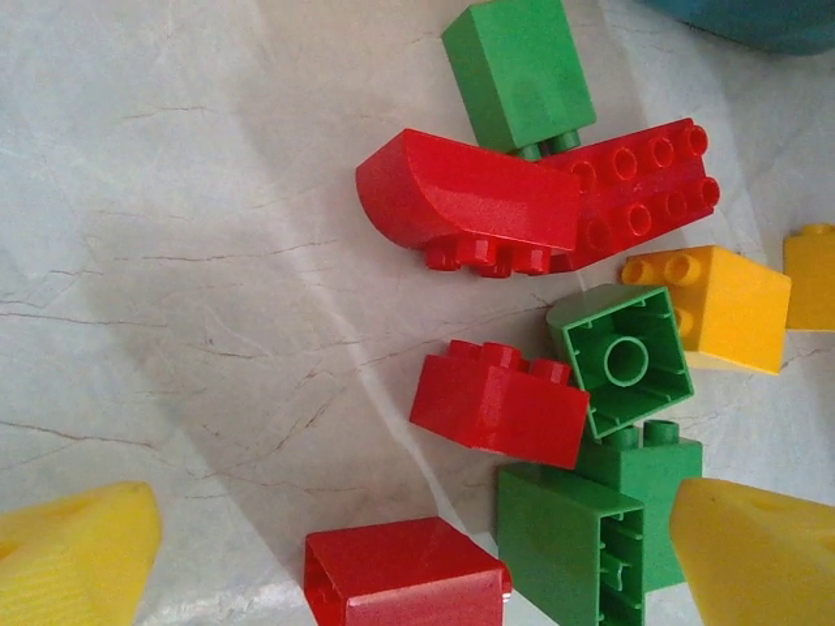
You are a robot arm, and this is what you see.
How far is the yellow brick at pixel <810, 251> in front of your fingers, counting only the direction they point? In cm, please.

~12.4 cm

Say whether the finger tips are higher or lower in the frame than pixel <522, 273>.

lower

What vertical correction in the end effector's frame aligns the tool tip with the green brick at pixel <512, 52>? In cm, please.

up 7.6 cm

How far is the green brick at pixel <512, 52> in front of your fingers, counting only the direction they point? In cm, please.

~8.4 cm

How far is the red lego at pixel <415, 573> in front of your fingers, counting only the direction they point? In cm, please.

~0.7 cm

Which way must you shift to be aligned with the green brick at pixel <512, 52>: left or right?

right

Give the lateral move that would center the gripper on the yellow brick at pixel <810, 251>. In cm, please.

right 15.9 cm

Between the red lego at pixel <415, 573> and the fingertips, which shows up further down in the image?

the red lego at pixel <415, 573>

